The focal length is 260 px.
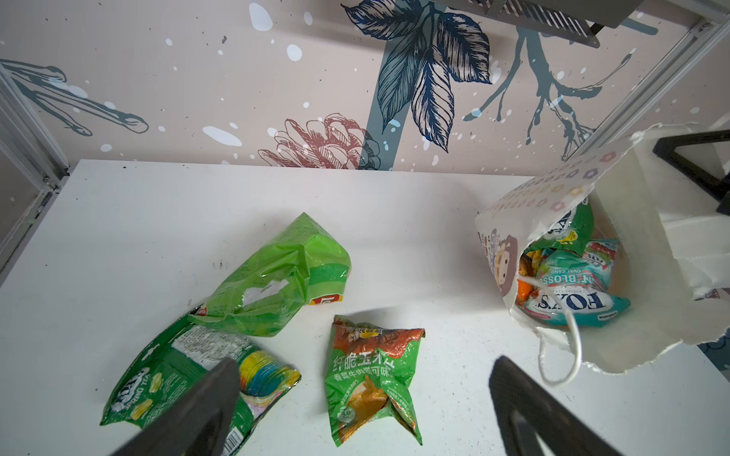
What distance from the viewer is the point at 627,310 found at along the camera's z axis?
312 mm

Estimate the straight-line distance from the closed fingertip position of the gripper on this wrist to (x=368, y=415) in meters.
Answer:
0.24

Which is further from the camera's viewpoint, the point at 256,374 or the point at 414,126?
the point at 414,126

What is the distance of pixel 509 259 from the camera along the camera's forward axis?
0.28m

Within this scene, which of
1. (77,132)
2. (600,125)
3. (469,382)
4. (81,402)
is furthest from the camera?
(600,125)

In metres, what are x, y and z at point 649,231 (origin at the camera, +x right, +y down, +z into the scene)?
(0.334, 0.010, 0.298)

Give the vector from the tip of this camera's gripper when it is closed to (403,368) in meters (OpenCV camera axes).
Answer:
(0.048, 0.111, 0.209)

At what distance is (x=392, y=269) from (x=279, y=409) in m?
0.25

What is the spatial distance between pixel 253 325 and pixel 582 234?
0.41 metres

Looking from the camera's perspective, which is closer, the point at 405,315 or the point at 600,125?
the point at 405,315

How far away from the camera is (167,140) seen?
46.5 centimetres

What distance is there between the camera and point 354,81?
0.47 meters

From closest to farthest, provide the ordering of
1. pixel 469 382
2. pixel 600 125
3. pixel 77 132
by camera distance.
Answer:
pixel 469 382, pixel 77 132, pixel 600 125

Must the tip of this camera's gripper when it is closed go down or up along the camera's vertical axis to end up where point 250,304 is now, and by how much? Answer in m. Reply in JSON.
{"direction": "down", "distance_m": 0.025}

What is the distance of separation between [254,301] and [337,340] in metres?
0.13

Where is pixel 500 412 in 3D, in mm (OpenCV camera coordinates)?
(47, 61, 88)

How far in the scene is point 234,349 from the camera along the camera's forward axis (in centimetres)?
29.3

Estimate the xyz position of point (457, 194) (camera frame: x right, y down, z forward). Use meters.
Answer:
(0.232, -0.065, 0.630)

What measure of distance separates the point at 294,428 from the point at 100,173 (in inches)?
19.29

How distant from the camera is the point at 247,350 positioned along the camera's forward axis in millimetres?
299

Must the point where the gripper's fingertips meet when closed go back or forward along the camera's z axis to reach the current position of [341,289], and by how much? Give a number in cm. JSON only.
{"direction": "forward", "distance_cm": 23.8}

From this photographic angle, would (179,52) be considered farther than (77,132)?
No

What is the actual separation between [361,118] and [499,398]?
51.2cm

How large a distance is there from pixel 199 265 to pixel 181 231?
67 mm

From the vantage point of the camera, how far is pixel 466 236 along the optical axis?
0.55 m

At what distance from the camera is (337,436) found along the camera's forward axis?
26.3cm

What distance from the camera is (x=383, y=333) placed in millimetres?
314
